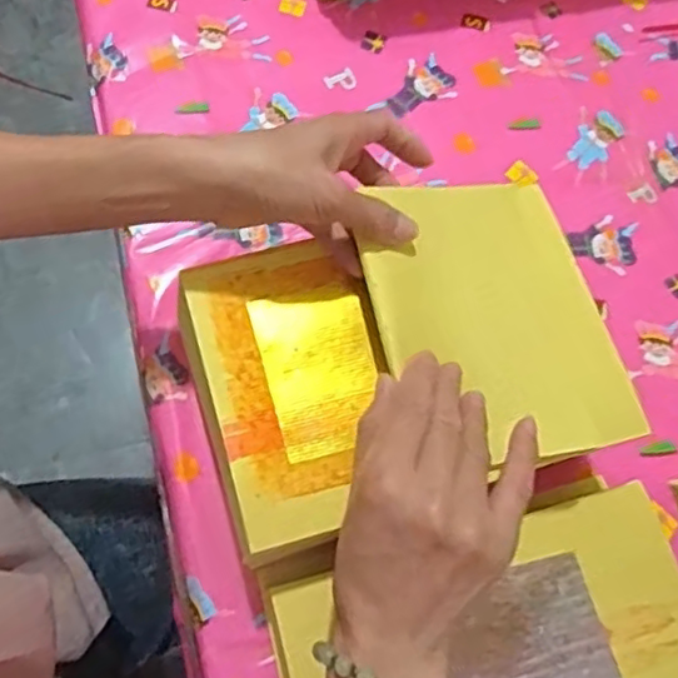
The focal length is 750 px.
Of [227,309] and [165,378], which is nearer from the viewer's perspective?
[227,309]

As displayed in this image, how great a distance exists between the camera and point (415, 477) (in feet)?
1.117

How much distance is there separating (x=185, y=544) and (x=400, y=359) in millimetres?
182

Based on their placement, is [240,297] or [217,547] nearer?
[240,297]

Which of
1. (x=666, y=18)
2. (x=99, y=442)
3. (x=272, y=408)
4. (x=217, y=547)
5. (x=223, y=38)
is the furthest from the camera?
(x=99, y=442)

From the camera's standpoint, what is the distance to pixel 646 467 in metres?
0.538

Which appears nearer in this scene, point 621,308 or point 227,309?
point 227,309

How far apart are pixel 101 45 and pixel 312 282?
0.909ft

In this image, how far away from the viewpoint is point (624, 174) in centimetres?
59.4

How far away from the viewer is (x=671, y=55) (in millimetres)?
634

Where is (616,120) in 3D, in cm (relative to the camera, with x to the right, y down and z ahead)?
(21.7, -17.4, 60.5)

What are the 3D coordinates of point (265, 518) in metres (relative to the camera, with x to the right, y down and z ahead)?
(-0.038, 0.089, 0.390)

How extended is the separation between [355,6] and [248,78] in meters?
0.115

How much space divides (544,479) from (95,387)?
0.882m

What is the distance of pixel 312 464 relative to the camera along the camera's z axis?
403mm

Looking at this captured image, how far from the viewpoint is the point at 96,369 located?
122.5cm

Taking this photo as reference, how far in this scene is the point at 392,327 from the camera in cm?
40.4

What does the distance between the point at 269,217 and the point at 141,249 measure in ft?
0.518

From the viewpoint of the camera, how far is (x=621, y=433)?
0.436 meters

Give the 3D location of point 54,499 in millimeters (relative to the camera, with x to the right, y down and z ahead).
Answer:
(-239, 134, 622)

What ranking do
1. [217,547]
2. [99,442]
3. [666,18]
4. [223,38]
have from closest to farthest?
[217,547]
[223,38]
[666,18]
[99,442]

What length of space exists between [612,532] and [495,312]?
0.489ft

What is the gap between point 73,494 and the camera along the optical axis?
63.7 cm
